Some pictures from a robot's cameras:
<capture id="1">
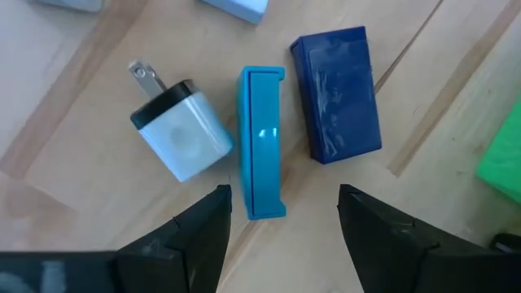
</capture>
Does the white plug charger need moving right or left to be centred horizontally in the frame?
right
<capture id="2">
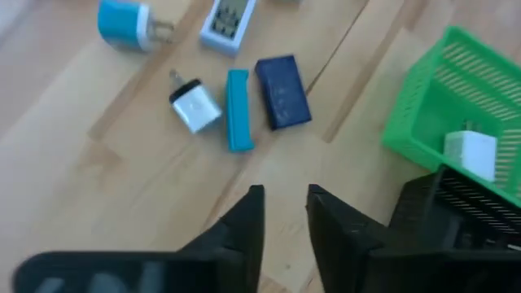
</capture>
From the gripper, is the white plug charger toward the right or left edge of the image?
right
